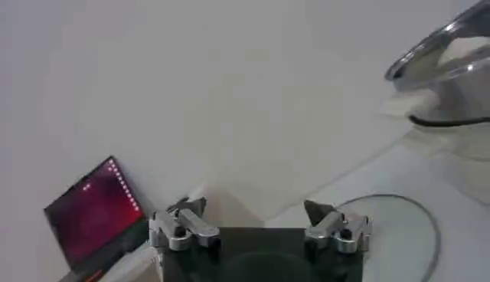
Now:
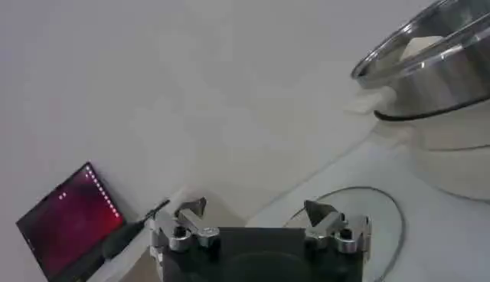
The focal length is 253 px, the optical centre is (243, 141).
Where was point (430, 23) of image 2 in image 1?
[477, 22]
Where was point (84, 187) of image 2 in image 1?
[107, 180]
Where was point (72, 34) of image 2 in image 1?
[102, 31]
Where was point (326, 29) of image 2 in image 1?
[356, 29]
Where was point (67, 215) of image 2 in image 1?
[90, 206]
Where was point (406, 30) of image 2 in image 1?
[448, 29]
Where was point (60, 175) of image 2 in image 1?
[85, 167]
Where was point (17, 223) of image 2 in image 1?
[44, 209]
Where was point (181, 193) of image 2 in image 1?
[200, 191]
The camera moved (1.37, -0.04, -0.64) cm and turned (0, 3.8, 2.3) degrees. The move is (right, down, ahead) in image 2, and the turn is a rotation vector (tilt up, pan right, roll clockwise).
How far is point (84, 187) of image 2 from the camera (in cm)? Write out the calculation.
In image 1: (107, 180)
Lens distortion: small
Corrected for the turn = (107, 180) rotated by (0, -3.8, -2.3) degrees = (86, 188)
Disparity in x = 86 - 84 = 2 px, too small to triangulate
Estimated depth: about 83.2 cm
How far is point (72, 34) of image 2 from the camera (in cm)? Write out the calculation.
In image 1: (102, 31)
Lens distortion: small
Corrected for the turn = (102, 31) rotated by (0, -3.8, -2.3) degrees = (75, 33)
Disparity in x = 75 - 72 = 3 px, too small to triangulate
Estimated depth: about 71.2 cm
